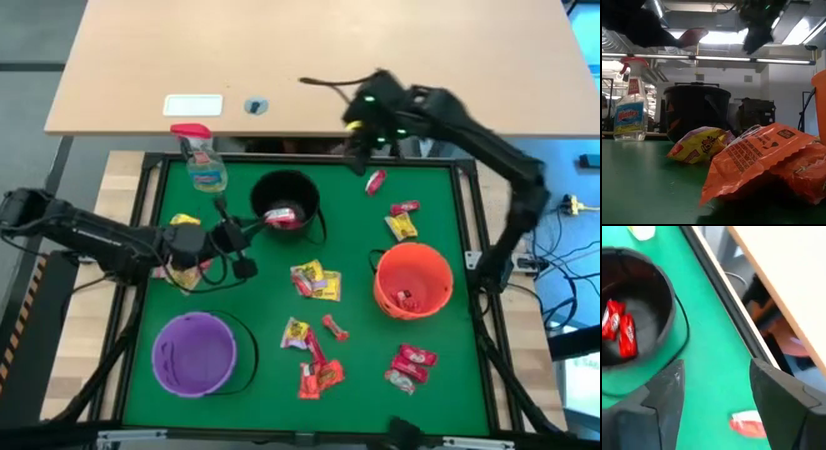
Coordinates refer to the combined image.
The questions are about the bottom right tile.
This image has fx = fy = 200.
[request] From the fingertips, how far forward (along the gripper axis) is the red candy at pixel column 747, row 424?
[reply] 17.7 cm ahead.
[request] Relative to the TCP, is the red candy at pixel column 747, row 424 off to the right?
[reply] Yep
